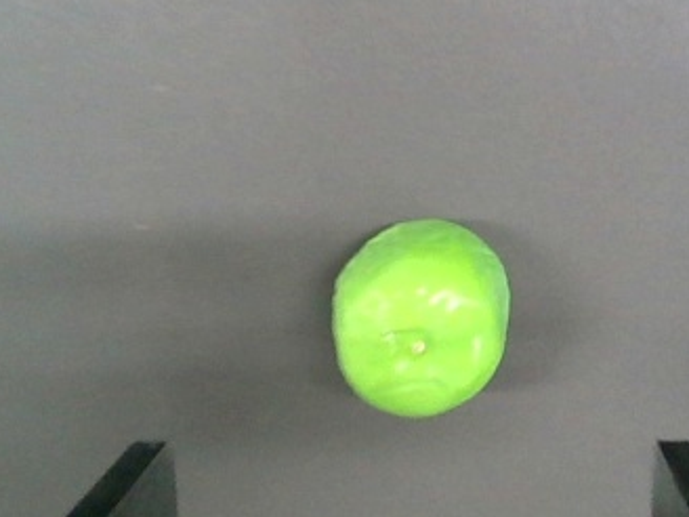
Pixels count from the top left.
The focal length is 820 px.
**the apple broader than 11cm**
nope

**camera to the apple distance pls**
29.6cm

